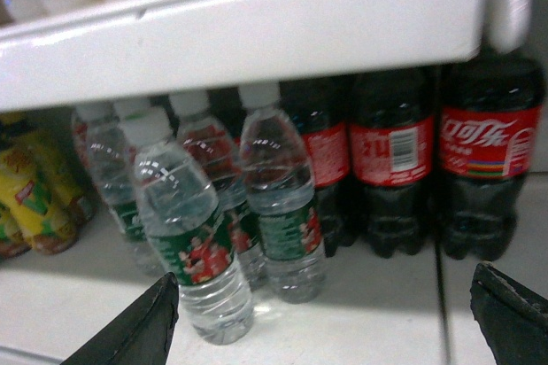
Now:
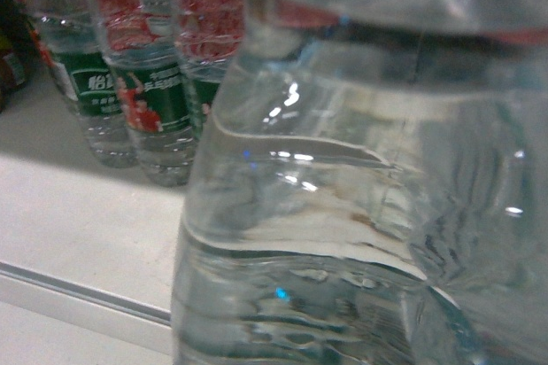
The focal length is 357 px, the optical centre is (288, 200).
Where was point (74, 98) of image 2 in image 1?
[123, 232]
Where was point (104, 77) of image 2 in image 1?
hidden
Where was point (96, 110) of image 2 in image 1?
[139, 237]
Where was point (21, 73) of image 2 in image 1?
[89, 211]
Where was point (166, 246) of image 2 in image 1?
[194, 339]
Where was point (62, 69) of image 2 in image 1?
[114, 214]
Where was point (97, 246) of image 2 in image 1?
hidden
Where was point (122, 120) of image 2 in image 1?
hidden
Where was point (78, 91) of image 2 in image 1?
[125, 227]
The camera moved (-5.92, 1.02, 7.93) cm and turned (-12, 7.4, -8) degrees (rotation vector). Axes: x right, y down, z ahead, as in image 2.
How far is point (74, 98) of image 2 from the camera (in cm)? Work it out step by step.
Match in image 1: (123, 232)
Lens distortion: small
With the camera's turn undone = (123, 232) rotated by (12, -7.4, 8) degrees = (63, 128)
Parallax in y = 128 - 98 = 30 px
Pixels from centre = 128 - 200 = -72 px
Depth = (focal length · move down - pixels from centre · move ahead) / parallax = (357 · 1.02 - (-72) · 7.93) / 30 = (364.14 - (-570.96)) / 30 = 935.1 / 30 = 31.2 cm
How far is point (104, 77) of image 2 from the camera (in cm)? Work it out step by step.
Match in image 1: hidden, so can't triangulate
Depth ≈ 29.4 cm
